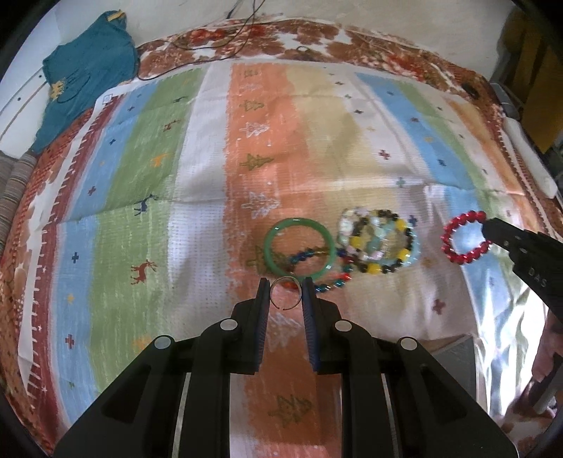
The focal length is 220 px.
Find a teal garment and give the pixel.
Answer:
(84,70)

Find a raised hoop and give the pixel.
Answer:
(465, 238)

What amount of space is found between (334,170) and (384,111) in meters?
0.229

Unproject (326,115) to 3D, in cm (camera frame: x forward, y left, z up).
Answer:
(32.3, -7.0, 19.9)

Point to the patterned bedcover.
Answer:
(352, 39)

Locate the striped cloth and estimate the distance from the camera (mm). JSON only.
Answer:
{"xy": [197, 183], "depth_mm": 245}

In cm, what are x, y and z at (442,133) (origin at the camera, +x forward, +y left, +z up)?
(36.0, -36.0, 22.7)

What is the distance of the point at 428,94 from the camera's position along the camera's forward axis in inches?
17.89

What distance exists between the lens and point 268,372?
0.539 ft

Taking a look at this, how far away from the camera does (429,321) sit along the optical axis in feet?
0.637

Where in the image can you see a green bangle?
[298, 247]

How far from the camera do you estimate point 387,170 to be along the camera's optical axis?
275mm

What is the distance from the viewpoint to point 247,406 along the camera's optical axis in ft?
0.478

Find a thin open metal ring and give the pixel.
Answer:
(286, 294)

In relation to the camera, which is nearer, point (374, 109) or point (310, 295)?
point (310, 295)

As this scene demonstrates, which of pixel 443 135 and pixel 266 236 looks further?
pixel 443 135

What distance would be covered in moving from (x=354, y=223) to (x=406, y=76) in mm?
647

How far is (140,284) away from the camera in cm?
18.8

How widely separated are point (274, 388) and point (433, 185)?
0.332 m

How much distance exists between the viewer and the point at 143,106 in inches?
12.76

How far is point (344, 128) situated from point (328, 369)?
0.338 meters

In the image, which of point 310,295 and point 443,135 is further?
point 443,135

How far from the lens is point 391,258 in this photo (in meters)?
0.216
